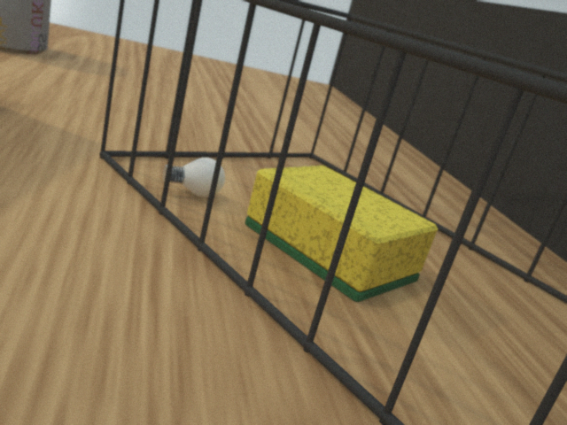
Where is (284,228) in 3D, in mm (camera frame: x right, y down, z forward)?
(1, 10, 320)

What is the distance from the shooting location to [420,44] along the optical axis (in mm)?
185

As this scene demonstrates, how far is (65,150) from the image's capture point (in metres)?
0.387

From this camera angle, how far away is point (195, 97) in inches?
25.37

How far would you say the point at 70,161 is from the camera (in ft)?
1.218

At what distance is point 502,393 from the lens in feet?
0.810

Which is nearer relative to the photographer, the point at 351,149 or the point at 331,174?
the point at 331,174

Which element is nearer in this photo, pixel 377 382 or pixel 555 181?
pixel 377 382

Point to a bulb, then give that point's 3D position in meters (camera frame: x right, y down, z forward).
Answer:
(197, 176), at (-0.056, -0.023, 0.355)

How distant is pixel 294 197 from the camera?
0.312 meters

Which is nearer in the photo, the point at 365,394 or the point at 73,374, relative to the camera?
the point at 73,374

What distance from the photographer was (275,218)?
1.067 ft

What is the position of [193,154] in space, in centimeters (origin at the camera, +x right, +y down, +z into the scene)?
(-7.2, -4.6, 43.7)

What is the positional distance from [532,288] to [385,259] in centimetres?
14.0

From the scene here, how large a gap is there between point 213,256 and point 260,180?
0.065 meters

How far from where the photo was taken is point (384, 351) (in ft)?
0.833

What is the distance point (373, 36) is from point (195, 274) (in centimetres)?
14.5

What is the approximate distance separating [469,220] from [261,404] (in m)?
0.100
